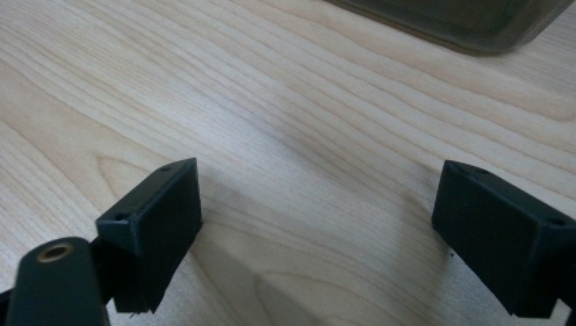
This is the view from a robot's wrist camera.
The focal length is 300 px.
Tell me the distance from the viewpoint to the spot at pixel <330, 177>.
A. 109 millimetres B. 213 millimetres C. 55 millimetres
A
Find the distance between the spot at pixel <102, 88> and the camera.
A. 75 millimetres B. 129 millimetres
B
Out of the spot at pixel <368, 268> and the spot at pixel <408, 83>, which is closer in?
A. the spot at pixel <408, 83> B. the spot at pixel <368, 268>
B
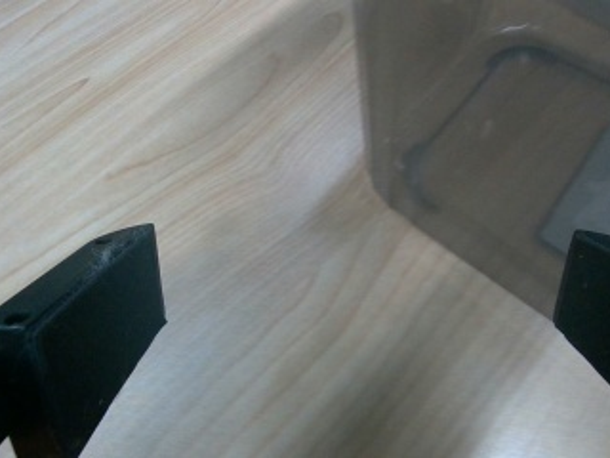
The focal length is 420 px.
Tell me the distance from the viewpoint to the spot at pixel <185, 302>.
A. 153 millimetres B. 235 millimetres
A
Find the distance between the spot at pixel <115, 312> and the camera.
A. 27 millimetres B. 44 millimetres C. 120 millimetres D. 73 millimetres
D
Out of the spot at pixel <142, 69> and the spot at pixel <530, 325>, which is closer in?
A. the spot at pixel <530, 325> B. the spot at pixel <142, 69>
A
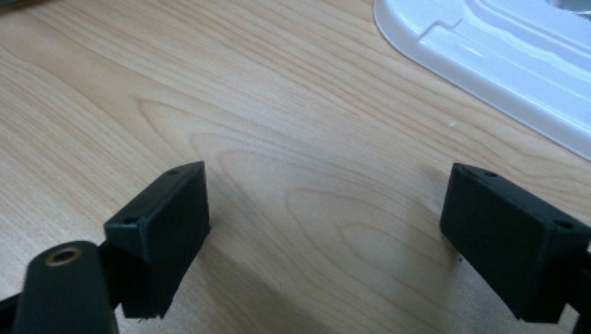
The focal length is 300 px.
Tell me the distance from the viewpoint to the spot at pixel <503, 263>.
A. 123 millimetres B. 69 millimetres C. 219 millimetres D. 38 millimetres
B
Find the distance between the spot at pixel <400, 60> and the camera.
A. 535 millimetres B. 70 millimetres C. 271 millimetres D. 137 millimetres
D
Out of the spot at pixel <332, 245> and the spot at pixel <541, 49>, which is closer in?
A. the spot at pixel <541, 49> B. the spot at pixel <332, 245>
B
